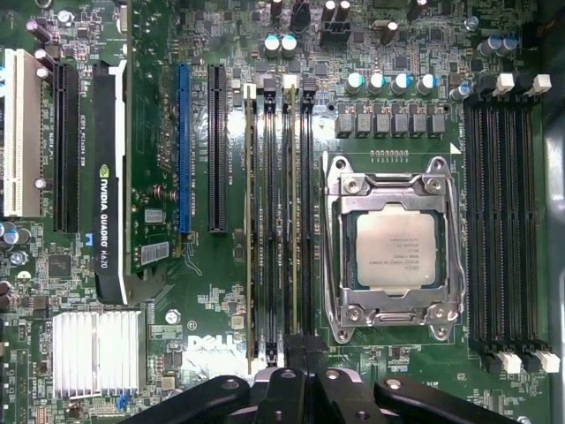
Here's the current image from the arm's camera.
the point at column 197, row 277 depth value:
0.191m
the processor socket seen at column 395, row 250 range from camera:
0.188m
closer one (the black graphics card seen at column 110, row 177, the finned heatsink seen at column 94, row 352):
the black graphics card
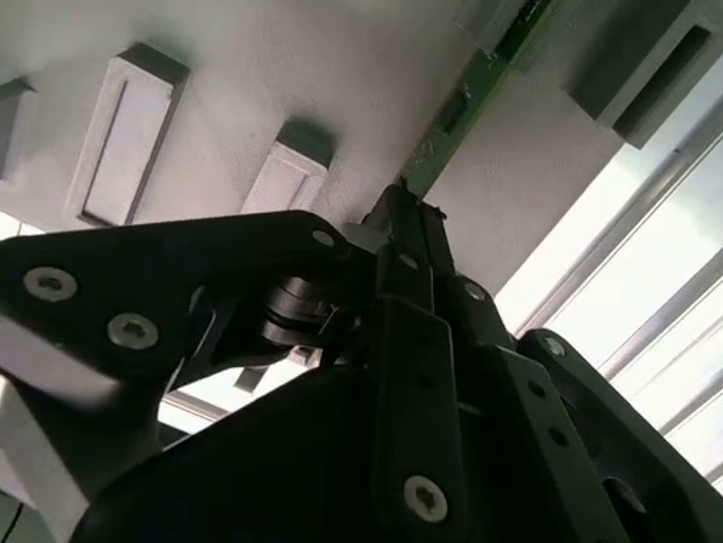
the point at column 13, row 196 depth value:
0.184m
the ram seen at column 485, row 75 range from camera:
0.146m
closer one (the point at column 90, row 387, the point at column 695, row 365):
the point at column 90, row 387
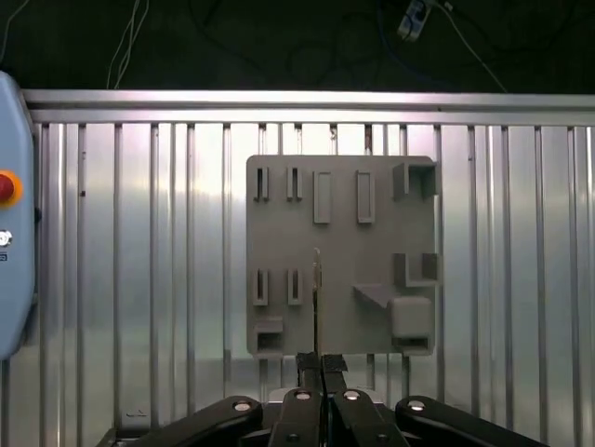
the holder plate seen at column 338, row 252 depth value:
0.402m
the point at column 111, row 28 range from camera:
1.227m
